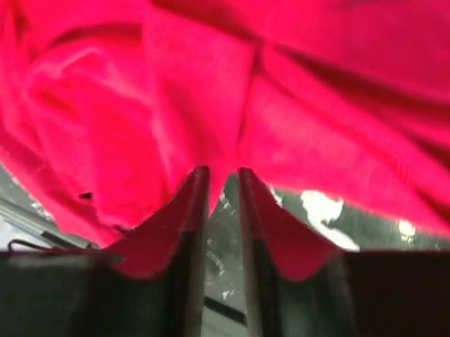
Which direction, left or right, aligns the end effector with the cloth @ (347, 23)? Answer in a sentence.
Relative to my fingers, the cloth is on my right.
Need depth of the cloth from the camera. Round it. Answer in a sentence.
Looking through the camera, the cloth is about 6 inches away.
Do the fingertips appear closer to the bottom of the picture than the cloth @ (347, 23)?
Yes.
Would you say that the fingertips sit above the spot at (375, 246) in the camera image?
Yes.
